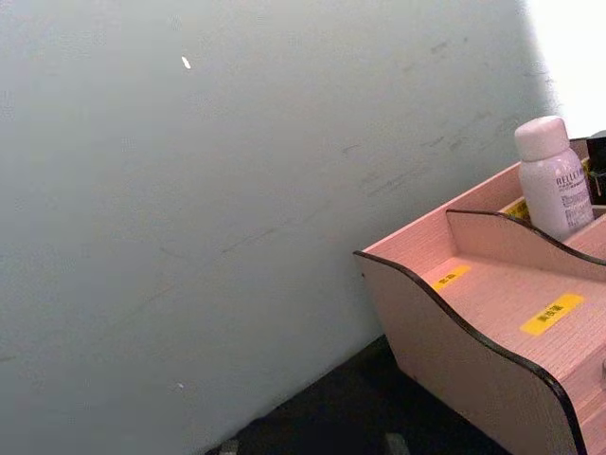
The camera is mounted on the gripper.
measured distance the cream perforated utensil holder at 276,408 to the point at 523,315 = No cream perforated utensil holder visible.
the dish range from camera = Not in the image.
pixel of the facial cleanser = 551,174
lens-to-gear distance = Can't see any gear.
